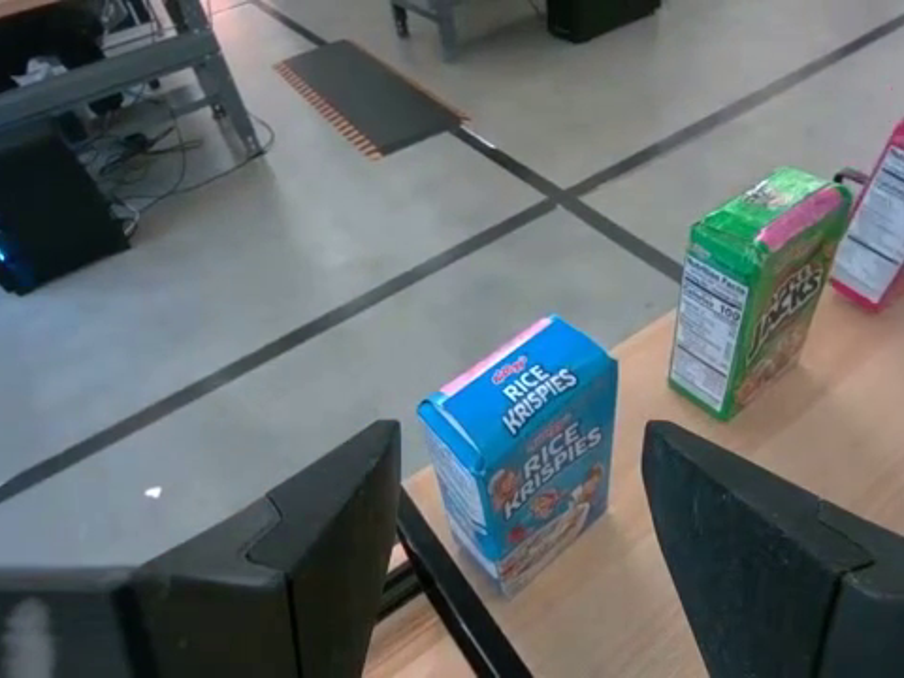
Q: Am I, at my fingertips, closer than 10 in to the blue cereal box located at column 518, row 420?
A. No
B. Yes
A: B.
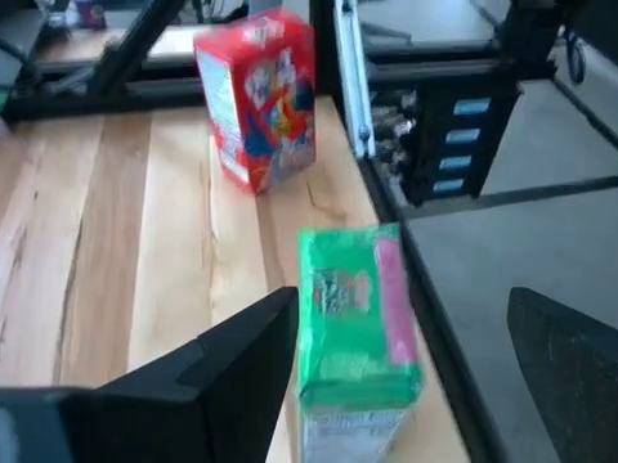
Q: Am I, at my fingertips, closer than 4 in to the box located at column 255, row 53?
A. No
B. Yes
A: A.
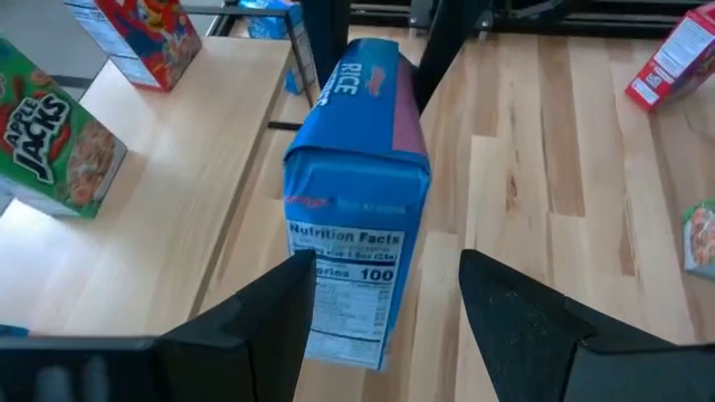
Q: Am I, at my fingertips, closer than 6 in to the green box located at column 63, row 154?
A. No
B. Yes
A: A.
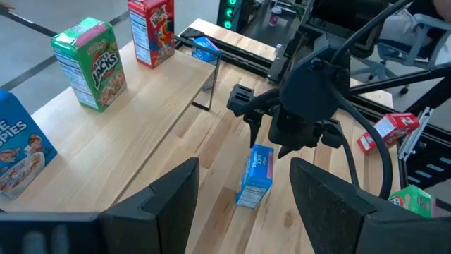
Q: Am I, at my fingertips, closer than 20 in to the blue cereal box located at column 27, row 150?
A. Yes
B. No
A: A.
